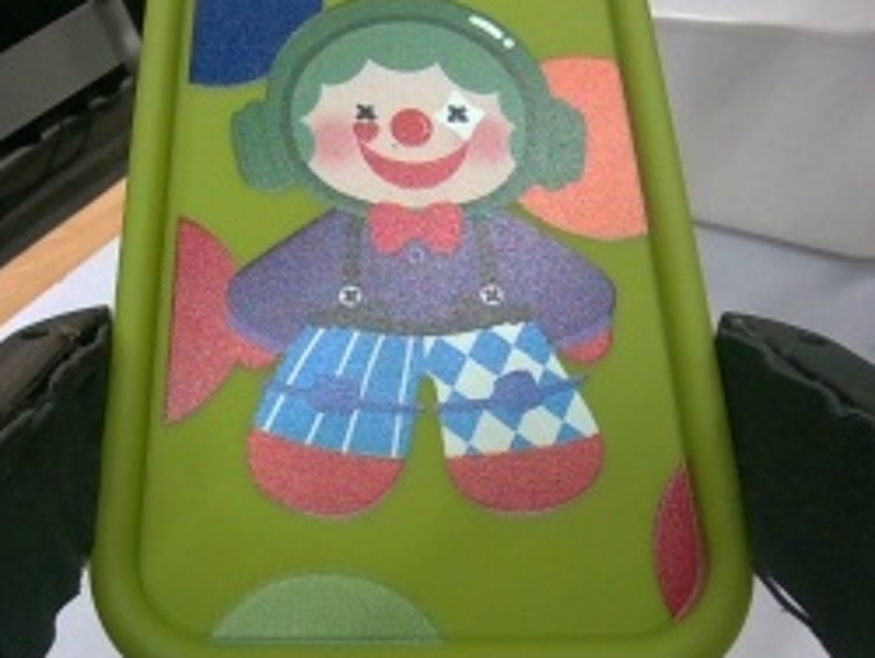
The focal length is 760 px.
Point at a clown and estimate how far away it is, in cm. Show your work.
Position in the image: (418, 288)
Opposite edges: (267, 255), (575, 255)
Size in pixels = 575 − 267 = 308 px
Actual size ≈ 3.7 cm
Depth = focal length × actual size ÷ size in pixels = 760 × 3.7 ÷ 308 = 9.1 cm
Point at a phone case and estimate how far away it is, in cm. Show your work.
Position in the image: (418, 516)
Opposite edges: (117, 304), (701, 304)
Size in pixels = 701 − 117 = 584 px
Actual size ≈ 6.8 cm
Depth = focal length × actual size ÷ size in pixels = 760 × 6.8 ÷ 584 = 8.8 cm
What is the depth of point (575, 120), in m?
0.10
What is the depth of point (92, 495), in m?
0.08
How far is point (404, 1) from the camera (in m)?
0.10
